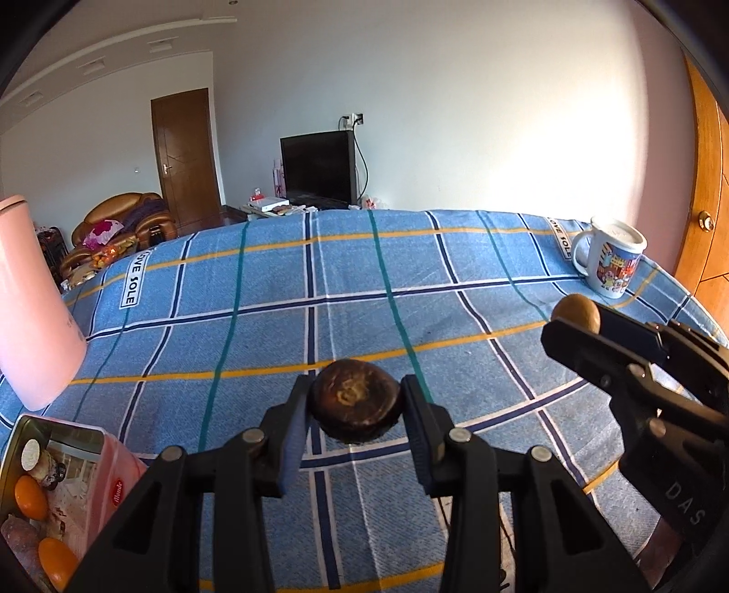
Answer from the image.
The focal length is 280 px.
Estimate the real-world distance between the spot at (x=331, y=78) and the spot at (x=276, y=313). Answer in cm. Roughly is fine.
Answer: 186 cm
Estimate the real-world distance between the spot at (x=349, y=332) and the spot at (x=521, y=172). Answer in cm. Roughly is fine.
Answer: 112 cm
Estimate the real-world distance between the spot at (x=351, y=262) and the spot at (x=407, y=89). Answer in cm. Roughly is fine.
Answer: 133 cm
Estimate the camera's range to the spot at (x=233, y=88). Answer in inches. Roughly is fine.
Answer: 89 in
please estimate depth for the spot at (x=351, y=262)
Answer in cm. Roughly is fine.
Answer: 30 cm
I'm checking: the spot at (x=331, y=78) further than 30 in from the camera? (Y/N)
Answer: Y
